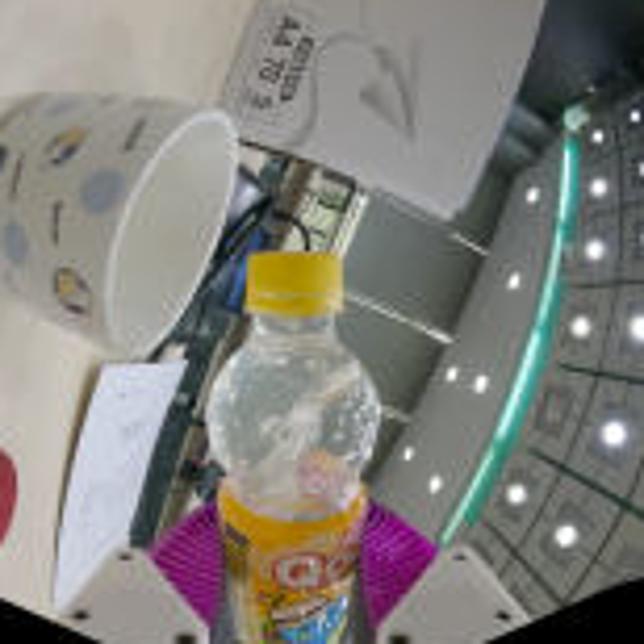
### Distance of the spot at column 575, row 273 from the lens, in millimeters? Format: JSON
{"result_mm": 2803}

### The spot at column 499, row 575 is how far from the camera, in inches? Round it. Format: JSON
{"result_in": 81}

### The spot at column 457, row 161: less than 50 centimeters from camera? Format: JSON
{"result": true}

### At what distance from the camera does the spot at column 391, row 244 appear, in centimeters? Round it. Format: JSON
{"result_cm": 490}

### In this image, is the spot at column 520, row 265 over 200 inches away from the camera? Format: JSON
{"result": false}

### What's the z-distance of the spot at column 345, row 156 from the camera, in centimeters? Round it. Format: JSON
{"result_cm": 27}

